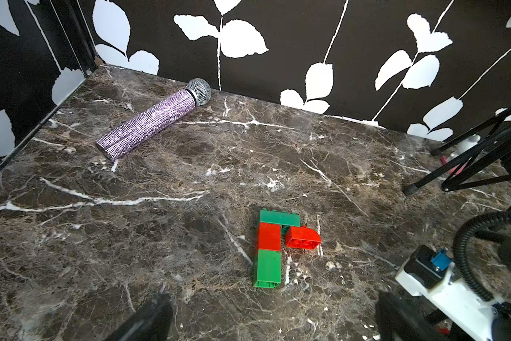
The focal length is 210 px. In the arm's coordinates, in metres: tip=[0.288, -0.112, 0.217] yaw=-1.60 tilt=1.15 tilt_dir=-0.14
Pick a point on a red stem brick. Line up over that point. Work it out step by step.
Red stem brick: pixel (269, 237)
Going straight down, the gripper lands at: (229, 338)
Offset right in the image ≈ 0.041 m
Offset up in the image ≈ 0.108 m
Image right, in the arm's axes = (cos(yaw), sin(yaw)) = (cos(-1.60), sin(-1.60)) = (-0.029, -1.000)
Image up, in the arm's axes = (-sin(yaw), cos(yaw)) = (1.000, -0.029)
Move = offset right · image right + offset up · image up = 0.041 · (-0.029, -1.000) + 0.108 · (1.000, -0.029) = (0.107, -0.044) m
Target = tip + move = (0.288, -0.112) + (0.107, -0.044) = (0.395, -0.156) m
Length of the move = √(0.107² + (-0.044)²) = 0.116 m
Lined up before moving (within 0.02 m)? 0.116 ≥ 0.02, so no
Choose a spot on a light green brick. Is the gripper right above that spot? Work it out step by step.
Light green brick: pixel (268, 268)
Going straight down, the gripper lands at: (229, 338)
Offset right in the image ≈ 0.039 m
Offset up in the image ≈ 0.069 m
Image right, in the arm's axes = (cos(yaw), sin(yaw)) = (cos(-1.60), sin(-1.60)) = (-0.029, -1.000)
Image up, in the arm's axes = (-sin(yaw), cos(yaw)) = (1.000, -0.029)
Move = offset right · image right + offset up · image up = 0.039 · (-0.029, -1.000) + 0.069 · (1.000, -0.029) = (0.068, -0.041) m
Target = tip + move = (0.288, -0.112) + (0.068, -0.041) = (0.356, -0.153) m
Length of the move = √(0.068² + (-0.041)²) = 0.079 m
Lined up (within 0.02 m)? 0.079 ≥ 0.02, so no
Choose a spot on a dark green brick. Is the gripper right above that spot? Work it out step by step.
Dark green brick: pixel (278, 217)
Going straight down, the gripper lands at: (229, 338)
Offset right in the image ≈ 0.056 m
Offset up in the image ≈ 0.140 m
Image right, in the arm's axes = (cos(yaw), sin(yaw)) = (cos(-1.60), sin(-1.60)) = (-0.029, -1.000)
Image up, in the arm's axes = (-sin(yaw), cos(yaw)) = (1.000, -0.029)
Move = offset right · image right + offset up · image up = 0.056 · (-0.029, -1.000) + 0.140 · (1.000, -0.029) = (0.138, -0.060) m
Target = tip + move = (0.288, -0.112) + (0.138, -0.060) = (0.426, -0.172) m
Length of the move = √(0.138² + (-0.060)²) = 0.150 m
Lined up (within 0.02 m)? 0.150 ≥ 0.02, so no
